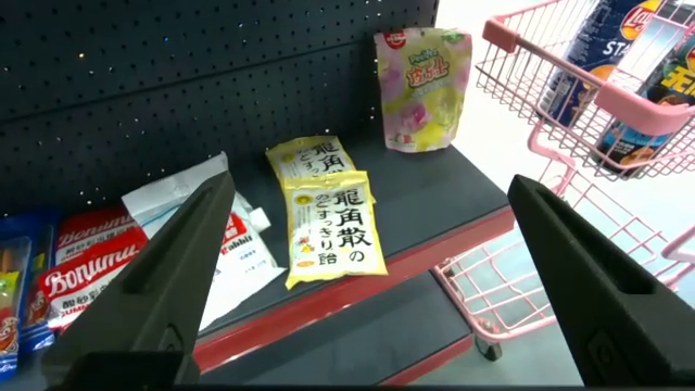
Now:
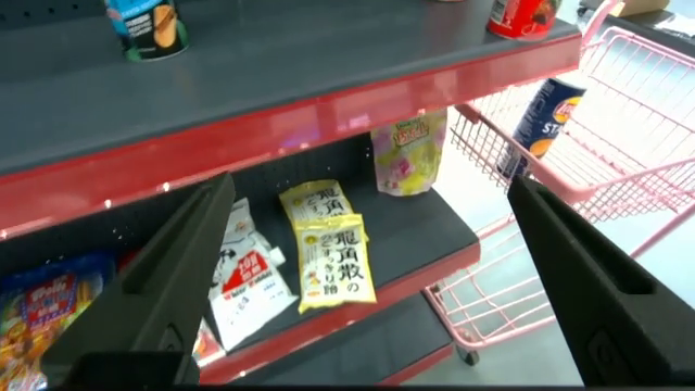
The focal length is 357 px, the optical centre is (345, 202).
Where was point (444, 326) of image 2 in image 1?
[461, 314]
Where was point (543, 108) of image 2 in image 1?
[607, 18]
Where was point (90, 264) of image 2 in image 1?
[20, 228]
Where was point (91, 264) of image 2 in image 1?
[22, 228]
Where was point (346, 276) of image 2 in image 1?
[348, 242]
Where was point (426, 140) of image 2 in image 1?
[445, 82]
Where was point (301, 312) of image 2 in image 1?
[289, 287]
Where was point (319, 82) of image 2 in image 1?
out of view
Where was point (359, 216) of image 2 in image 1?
[364, 173]
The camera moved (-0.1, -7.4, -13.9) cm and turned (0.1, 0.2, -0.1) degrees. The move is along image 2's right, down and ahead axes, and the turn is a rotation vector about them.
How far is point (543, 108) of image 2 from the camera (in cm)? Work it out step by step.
In image 1: (607, 18)
Lens distortion: small
Without the rotation = (607, 18) rotated by (-0.1, -0.2, 0.1) degrees = (605, 20)
Shift in y = 20 − 108 = -88 px
Pixels from centre = 20 − 202 = -182 px
Depth = (focal length × move down − pixels from centre × move ahead) / shift = (357 × (-7.4) − (-182) × (-13.9)) / (-88) = (-2641.8 − 2529.8) / (-88) = -5171.6 / (-88) = 58.8 cm
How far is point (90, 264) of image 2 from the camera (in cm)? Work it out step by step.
In image 1: (20, 228)
Lens distortion: small
Without the rotation = (20, 228) rotated by (-0.1, -0.2, 0.1) degrees = (18, 228)
Shift in x = 18 − 90 = -72 px
Pixels from centre = 18 − 345 = -327 px
Depth = (focal length × move right − pixels from centre × move ahead) / shift = (357 × (-0.1) − (-327) × (-13.9)) / (-72) = (-35.7 − 4545.3) / (-72) = -4581 / (-72) = 63.6 cm
